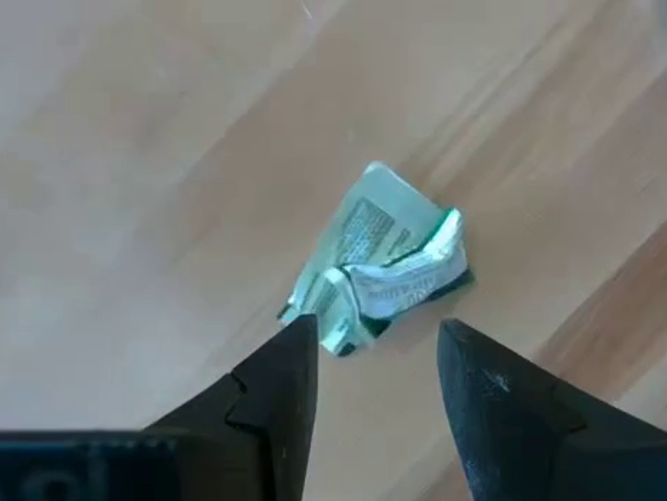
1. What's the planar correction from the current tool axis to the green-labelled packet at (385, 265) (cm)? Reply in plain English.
Before approaching the green-labelled packet at (385, 265), the arm must first move 0.4 centimeters to the right and 0.0 centimeters up.
